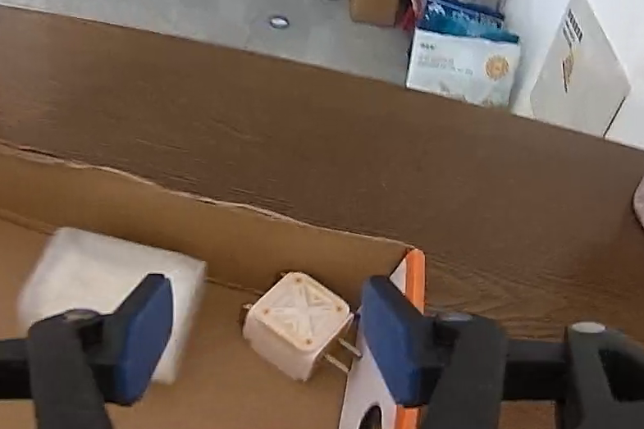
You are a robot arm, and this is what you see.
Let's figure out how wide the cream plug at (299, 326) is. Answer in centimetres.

around 4.2 centimetres

